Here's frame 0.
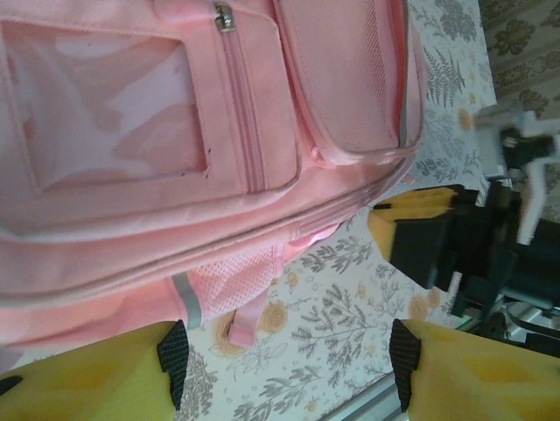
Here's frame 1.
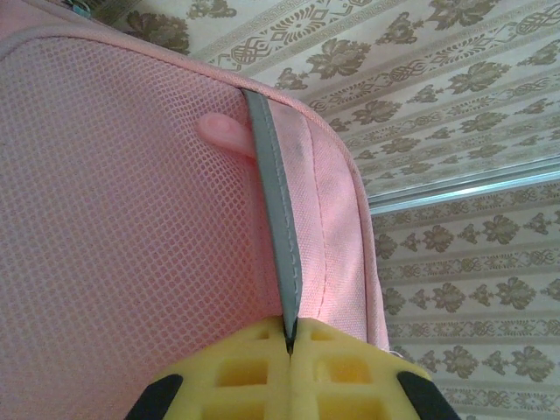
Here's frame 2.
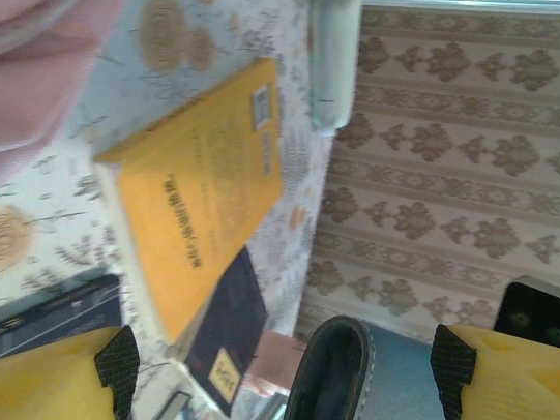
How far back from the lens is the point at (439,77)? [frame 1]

434 mm, roughly.

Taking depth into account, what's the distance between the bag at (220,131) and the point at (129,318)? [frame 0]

Estimated: 116 mm.

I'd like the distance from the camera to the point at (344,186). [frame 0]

Its depth is about 257 mm.

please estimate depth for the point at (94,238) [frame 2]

The point at (94,238) sits about 219 mm away.

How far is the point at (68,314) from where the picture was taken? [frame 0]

Its depth is about 169 mm.

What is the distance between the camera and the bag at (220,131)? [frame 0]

Its depth is about 179 mm.

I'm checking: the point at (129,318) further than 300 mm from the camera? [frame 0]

No.

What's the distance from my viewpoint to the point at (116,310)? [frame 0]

Depth: 186 mm.

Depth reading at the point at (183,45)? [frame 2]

About 253 mm from the camera.

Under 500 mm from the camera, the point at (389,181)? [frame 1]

No.

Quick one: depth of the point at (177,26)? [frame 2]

The point at (177,26) sits about 243 mm away.

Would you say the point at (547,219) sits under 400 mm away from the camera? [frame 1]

No.

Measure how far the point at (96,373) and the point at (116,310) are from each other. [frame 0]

About 127 mm, straight-line.

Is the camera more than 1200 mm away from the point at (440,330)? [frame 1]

No.

